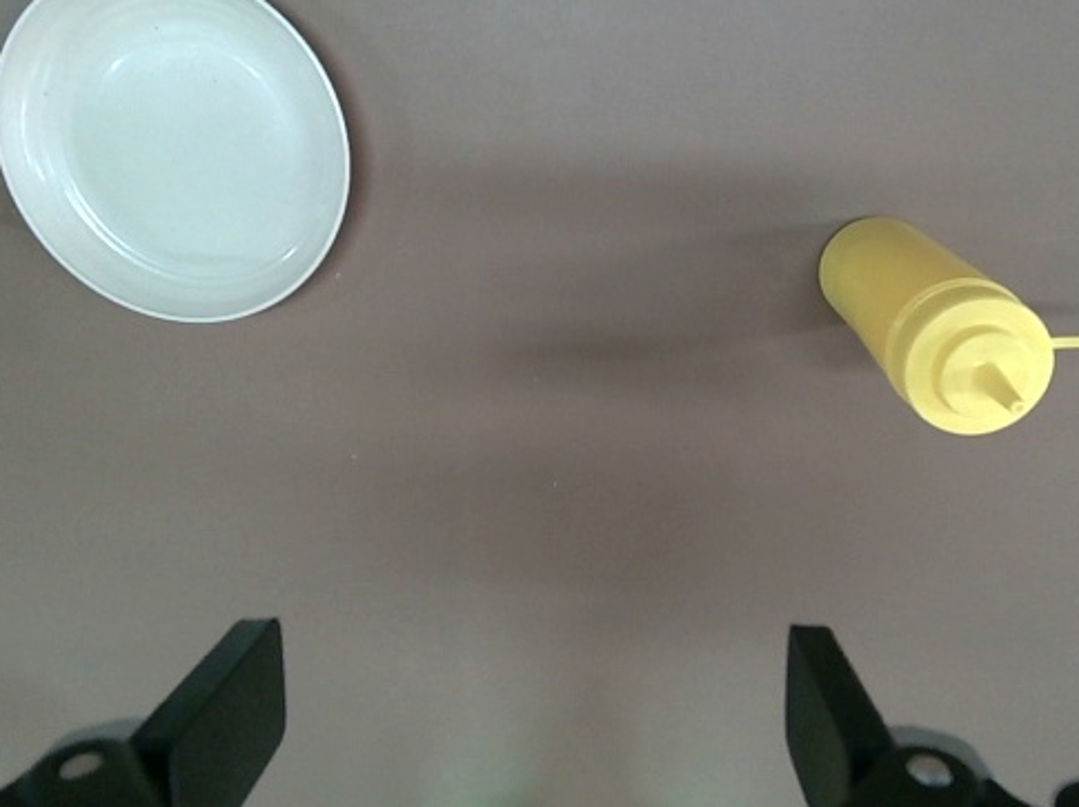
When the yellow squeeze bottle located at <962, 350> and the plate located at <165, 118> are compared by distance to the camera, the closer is the yellow squeeze bottle.
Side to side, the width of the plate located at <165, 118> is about 20 centimetres.
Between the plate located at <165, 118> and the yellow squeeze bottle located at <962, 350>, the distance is 44 centimetres.
